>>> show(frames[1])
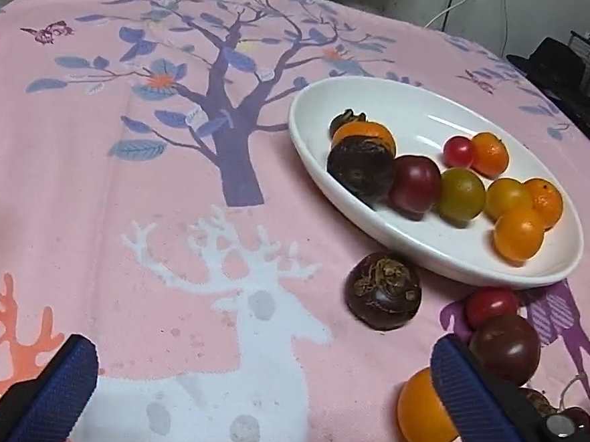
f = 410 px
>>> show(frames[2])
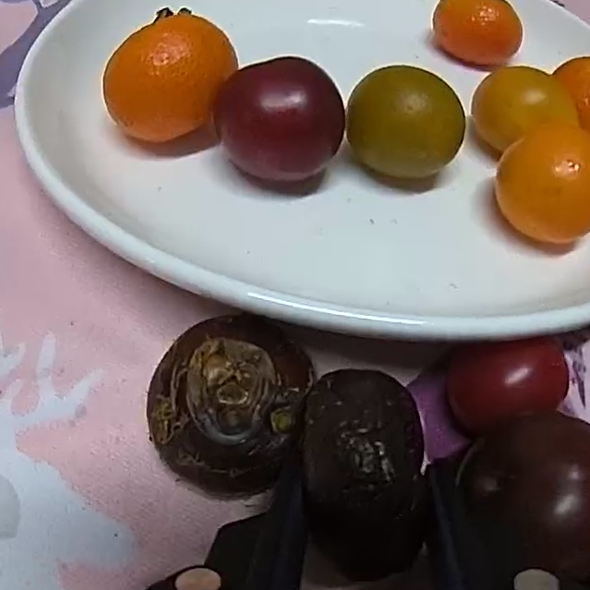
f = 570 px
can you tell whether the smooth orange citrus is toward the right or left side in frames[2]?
Left.
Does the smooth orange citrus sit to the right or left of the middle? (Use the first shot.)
Right.
